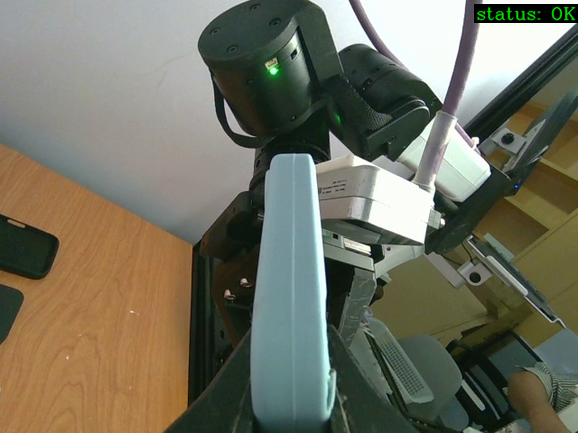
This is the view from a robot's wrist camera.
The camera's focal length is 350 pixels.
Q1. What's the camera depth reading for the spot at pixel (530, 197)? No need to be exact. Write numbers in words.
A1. three hundred fifty-five centimetres

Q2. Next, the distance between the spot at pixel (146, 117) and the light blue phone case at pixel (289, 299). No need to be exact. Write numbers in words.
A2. sixty-two centimetres

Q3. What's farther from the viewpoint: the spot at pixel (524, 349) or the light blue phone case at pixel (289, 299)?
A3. the spot at pixel (524, 349)

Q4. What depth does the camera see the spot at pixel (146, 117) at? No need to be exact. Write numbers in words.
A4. sixty-one centimetres

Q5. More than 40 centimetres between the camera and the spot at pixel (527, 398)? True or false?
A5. true

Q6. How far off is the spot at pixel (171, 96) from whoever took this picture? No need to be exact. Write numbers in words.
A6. sixty centimetres

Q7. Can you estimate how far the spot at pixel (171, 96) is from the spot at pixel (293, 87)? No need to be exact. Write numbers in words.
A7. forty-seven centimetres

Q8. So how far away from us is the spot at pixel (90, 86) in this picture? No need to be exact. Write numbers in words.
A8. fifty-seven centimetres

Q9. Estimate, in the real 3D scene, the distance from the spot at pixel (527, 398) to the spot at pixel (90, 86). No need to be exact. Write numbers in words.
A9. one hundred twenty-one centimetres

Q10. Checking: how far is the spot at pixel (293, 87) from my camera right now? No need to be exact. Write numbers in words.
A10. twenty centimetres

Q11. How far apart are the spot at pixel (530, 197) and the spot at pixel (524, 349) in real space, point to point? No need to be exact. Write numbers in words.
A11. one hundred fifty-six centimetres

